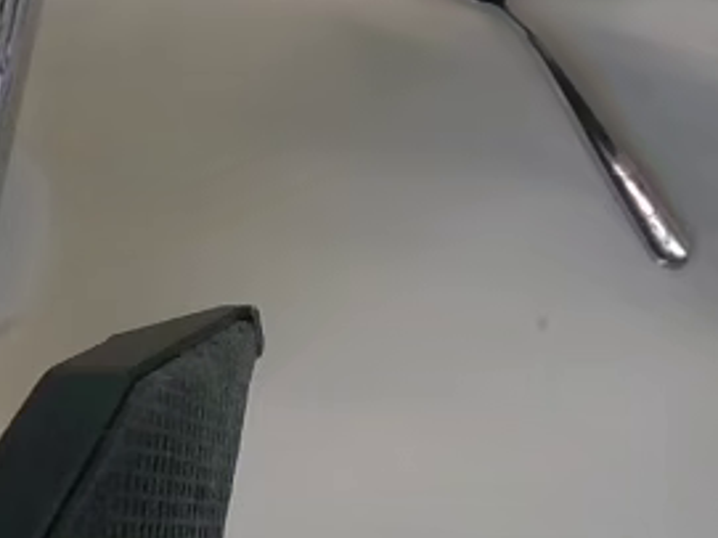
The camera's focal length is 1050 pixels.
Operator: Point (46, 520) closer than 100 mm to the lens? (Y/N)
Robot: Y
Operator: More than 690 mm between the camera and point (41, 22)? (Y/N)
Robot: N
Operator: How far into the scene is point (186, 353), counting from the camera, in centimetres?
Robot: That's 8.8 cm.
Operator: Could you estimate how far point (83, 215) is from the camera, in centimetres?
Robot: Roughly 27.7 cm.
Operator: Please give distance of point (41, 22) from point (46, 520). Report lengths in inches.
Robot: Looks like 11.0 in.
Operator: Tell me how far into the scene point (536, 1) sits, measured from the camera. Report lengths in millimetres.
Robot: 369 mm, roughly.
